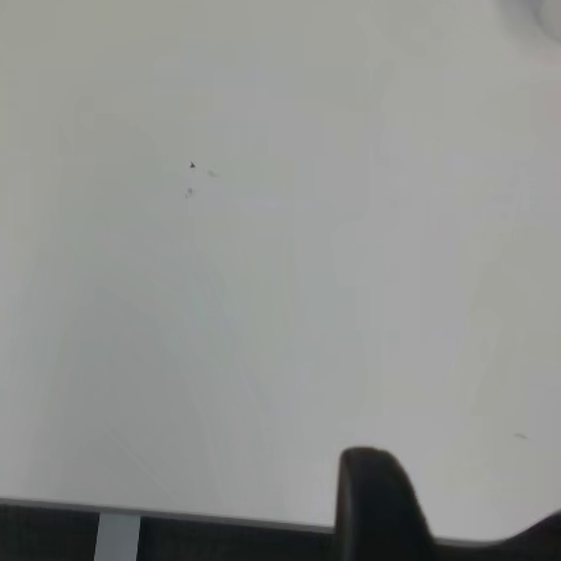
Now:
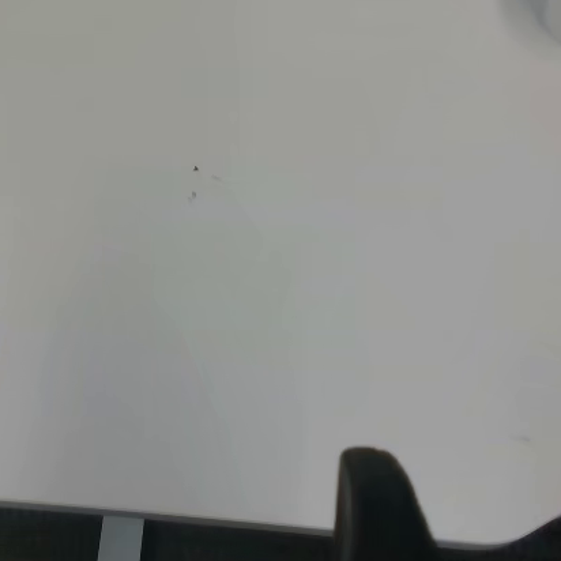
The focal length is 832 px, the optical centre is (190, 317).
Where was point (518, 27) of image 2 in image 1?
[515, 25]
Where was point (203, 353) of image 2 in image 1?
[201, 350]
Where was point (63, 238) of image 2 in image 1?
[60, 236]
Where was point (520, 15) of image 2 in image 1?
[518, 13]
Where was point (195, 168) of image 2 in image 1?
[191, 164]
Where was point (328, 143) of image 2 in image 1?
[326, 141]
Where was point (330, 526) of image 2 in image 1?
[330, 523]
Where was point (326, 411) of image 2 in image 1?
[323, 409]
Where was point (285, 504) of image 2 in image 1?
[282, 501]
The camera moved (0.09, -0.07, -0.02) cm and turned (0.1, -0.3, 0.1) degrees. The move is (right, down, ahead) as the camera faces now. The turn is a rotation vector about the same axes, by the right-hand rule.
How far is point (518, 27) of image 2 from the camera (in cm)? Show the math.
In image 1: (515, 25)
Lens distortion: small
With the camera's turn undone = (515, 25) rotated by (-0.1, 0.3, -0.1) degrees = (519, 25)
Parallax in y = 25 − 27 = -2 px, too small to triangulate
Depth by eye ≈ 61.1 cm
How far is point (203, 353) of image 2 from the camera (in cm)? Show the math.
In image 1: (201, 350)
Lens distortion: small
With the camera's turn undone = (201, 350) rotated by (-0.1, 0.3, -0.1) degrees = (205, 351)
Parallax in x = 205 − 203 = 2 px, too small to triangulate
Depth by eye ≈ 51.2 cm
